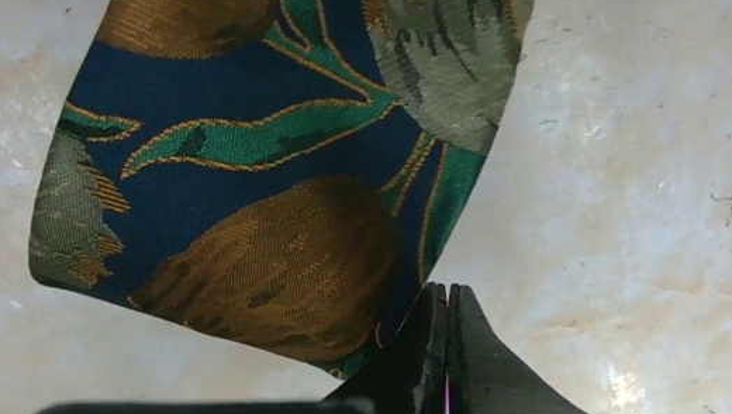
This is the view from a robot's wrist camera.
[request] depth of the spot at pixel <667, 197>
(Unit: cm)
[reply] Its depth is about 17.8 cm.
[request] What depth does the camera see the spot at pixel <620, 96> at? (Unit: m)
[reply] About 0.168 m from the camera.
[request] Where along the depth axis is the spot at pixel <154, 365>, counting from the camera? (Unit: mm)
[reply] Maybe 186 mm.
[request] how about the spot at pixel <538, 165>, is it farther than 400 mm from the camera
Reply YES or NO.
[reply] NO
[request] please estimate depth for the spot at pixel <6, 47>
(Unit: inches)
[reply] Roughly 6.2 in.
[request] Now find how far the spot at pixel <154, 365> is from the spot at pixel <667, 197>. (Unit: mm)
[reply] I'd say 163 mm.
